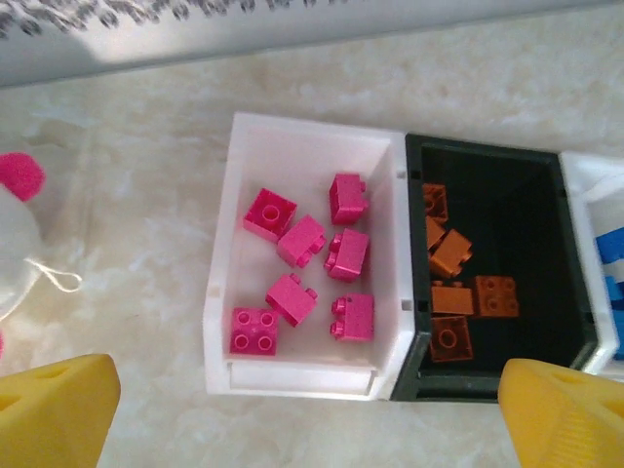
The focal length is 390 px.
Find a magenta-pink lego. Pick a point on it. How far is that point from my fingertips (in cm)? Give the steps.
Where the fingertips would meet: pixel (308, 377), depth ≈ 9.4 cm
Magenta-pink lego: pixel (293, 301), depth ≈ 26.6 cm
Ahead = object depth - fingertip depth = 26.6 - 9.4 = 17.2 cm
Right of the fingertips ≈ -0.9 cm
Down from the fingertips ≈ 1.0 cm
Total distance = √(ahead² + right² + down²) = √(17.2² + (-0.9)² + 1.0²) = 17.3 cm
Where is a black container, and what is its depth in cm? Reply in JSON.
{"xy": [505, 192], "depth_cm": 32.3}
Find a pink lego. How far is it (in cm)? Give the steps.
Pixel: (354, 309)
Edge pixels: (352, 294), (352, 340)
Span in the image = 340 - 294 = 46 px
Physical span ≈ 3.2 cm
Distance = focal length × physical span / span in the image = 390 × 3.2 / 46 = 27.1 cm
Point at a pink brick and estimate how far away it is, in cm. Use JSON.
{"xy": [254, 326], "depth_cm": 26.9}
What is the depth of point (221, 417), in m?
0.27
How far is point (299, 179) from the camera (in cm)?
31.8
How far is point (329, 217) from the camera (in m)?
0.33
